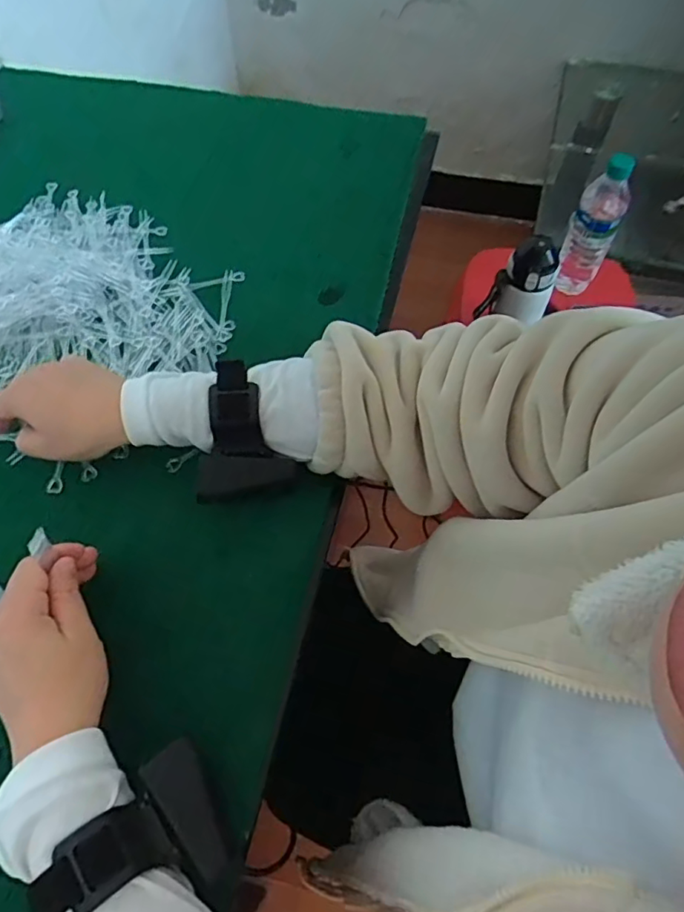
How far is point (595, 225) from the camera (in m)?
0.81
